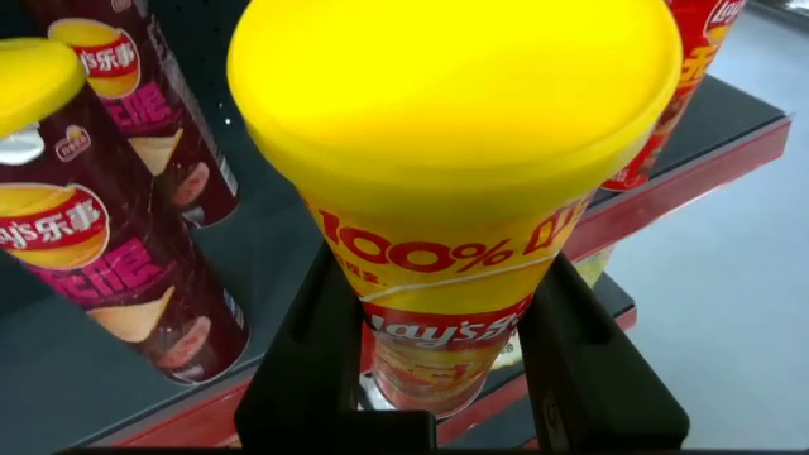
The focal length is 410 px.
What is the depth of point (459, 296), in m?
0.069
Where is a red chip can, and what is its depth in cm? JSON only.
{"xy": [108, 29], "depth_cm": 24.7}
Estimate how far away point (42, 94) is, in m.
0.136
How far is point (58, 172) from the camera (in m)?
0.146
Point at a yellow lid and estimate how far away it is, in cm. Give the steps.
Position in the image: (431, 95)
Edge pixels: (235, 98), (668, 98)
Apparent size = 668 - 235 = 433 px
Real size ≈ 5.4 cm
Depth = focal length × real size / apparent size = 410 × 5.4 / 433 = 5.1 cm
